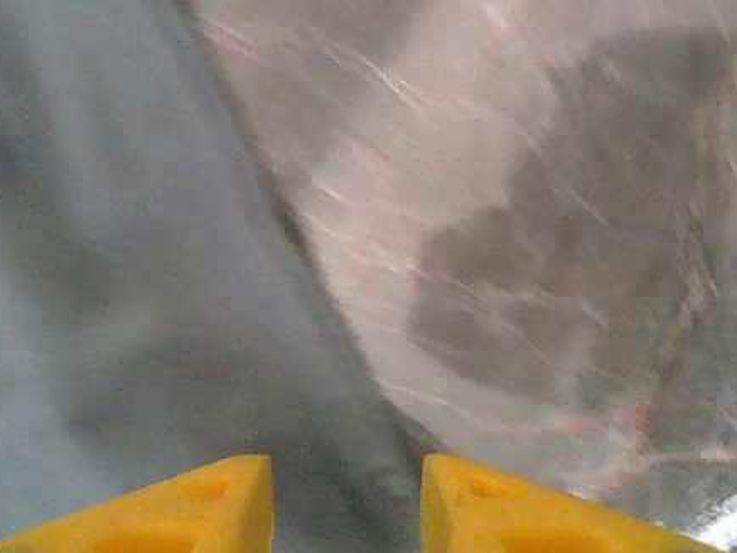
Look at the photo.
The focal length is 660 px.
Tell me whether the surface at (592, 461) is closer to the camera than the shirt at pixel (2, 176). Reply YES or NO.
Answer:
YES.
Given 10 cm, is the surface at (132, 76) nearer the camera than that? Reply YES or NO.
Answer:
NO.
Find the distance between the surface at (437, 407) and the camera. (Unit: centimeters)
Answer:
13.4 cm.
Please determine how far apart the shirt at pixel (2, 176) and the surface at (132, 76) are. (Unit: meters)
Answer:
0.049 m.
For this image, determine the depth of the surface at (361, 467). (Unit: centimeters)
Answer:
14.4 cm.
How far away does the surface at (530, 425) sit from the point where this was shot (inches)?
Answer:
5.0 in.
